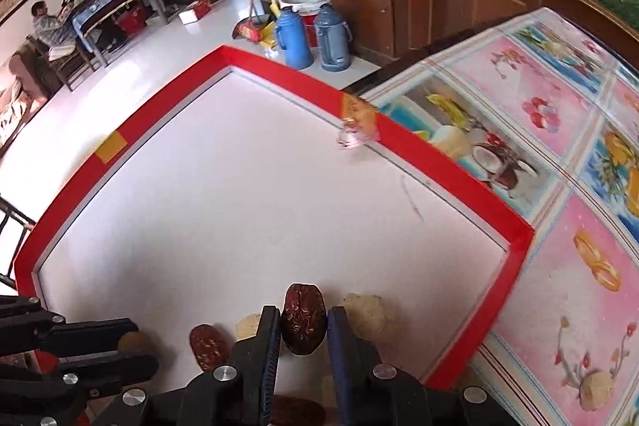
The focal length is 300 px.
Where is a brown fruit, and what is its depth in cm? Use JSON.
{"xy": [302, 326], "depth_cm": 11.4}
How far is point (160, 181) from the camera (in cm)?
19.5
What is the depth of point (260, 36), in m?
1.675
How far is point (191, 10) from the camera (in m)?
2.213
